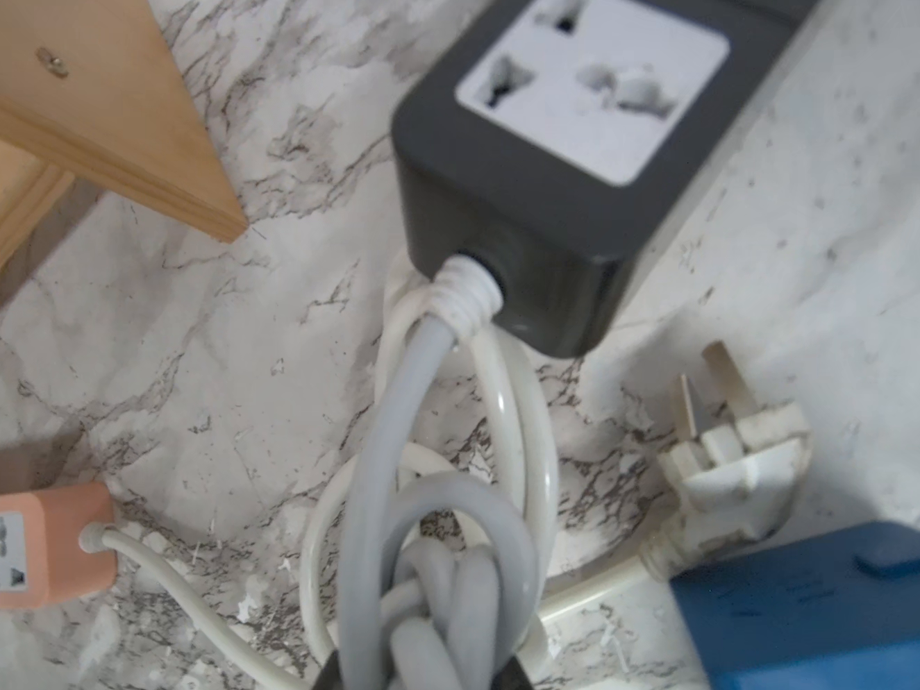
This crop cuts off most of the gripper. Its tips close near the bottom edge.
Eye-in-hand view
Tell me the up/down offset of the white plug at (733,467) relative to the end effector's line of sight in the wrist image. I need it in millimeters. No need to be exact. Number only. Use signs: + is up. 22
The white plug at (733,467) right of the gripper? (yes/no) yes
gripper pushed 60 millimetres where it points... still short of the white plug at (733,467)? (yes/no) no
